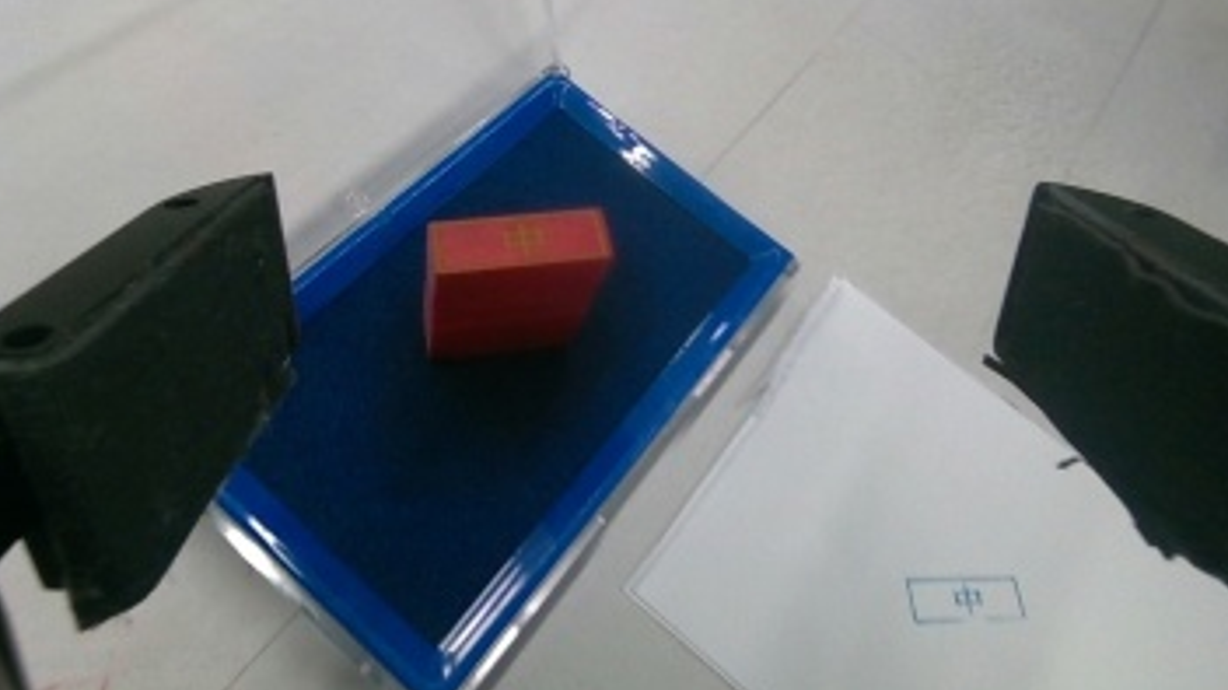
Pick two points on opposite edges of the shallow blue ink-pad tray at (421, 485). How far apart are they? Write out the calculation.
Physical size: about 13.3 cm
Edge pixels: (299, 593), (649, 147)
Apparent size = sqrt((649 - 299)^2 + (593 - 147)^2) = 567 px
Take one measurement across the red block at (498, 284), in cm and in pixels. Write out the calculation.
Physical size: about 3.3 cm
Edge pixels: (425, 291), (603, 275)
Apparent size = sqrt((603 - 425)^2 + (291 - 275)^2) = 179 px
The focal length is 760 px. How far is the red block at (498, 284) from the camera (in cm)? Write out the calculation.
Depth = focal length * physical size / apparent size = 760 * 3.3 / 179 = 14.0 cm
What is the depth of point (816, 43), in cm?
26.1
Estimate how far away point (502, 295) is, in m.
0.144
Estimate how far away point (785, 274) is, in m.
0.197
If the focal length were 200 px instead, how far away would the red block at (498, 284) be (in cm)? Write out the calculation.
Depth = focal length * physical size / apparent size = 200 * 3.3 / 179 = 3.7 cm
